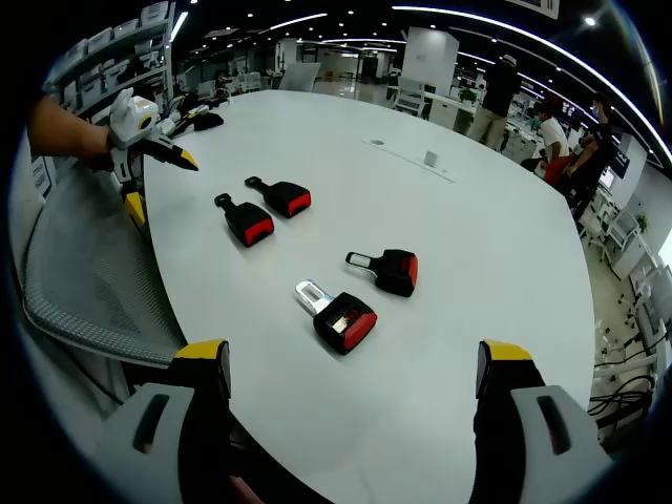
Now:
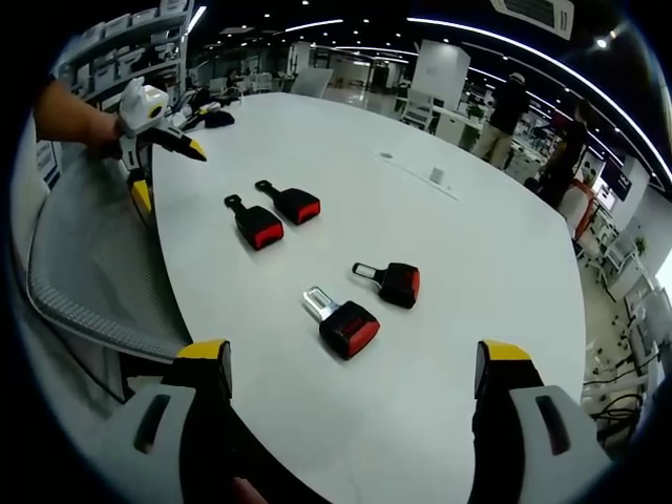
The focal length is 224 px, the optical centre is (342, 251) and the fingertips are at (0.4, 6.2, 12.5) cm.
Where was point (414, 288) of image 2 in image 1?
[411, 275]
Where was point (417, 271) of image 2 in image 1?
[414, 257]
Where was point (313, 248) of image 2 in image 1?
[305, 240]
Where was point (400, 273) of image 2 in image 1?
[396, 260]
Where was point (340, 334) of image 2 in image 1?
[336, 328]
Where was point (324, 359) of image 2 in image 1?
[321, 355]
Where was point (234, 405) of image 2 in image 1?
[232, 409]
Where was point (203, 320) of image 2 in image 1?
[197, 322]
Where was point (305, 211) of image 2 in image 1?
[295, 204]
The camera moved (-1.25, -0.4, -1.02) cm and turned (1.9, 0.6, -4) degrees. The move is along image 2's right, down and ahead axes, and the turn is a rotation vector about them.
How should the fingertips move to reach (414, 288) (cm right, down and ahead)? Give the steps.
In image 1: (411, 275)
Lens distortion: small
Without the rotation = (411, 275) rotated by (-1.9, -0.6, 4) degrees = (407, 287)
Disparity in x = 407 - 414 = -7 px, too small to triangulate
Depth by eye ≈ 26.8 cm
Right of the camera ≈ 9.1 cm
Down from the camera ≈ 4.6 cm
Offset = (right, down, depth) - fingertips = (9.1, 4.6, 26.8) - (0.4, 6.2, 12.5) = (8.7, -1.6, 14.3) cm
Between the fingers? no
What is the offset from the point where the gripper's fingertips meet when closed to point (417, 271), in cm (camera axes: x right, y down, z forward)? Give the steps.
In image 1: (414, 257)
Lens distortion: small
Without the rotation = (414, 257) rotated by (-1.9, -0.6, 4) degrees = (411, 269)
Disparity in x = 411 - 417 = -6 px, too small to triangulate
Depth by eye ≈ 28.9 cm
Right of the camera ≈ 10.2 cm
Down from the camera ≈ 2.7 cm
Offset = (right, down, depth) - fingertips = (10.2, 2.7, 28.9) - (0.4, 6.2, 12.5) = (9.8, -3.5, 16.4) cm
Between the fingers? no
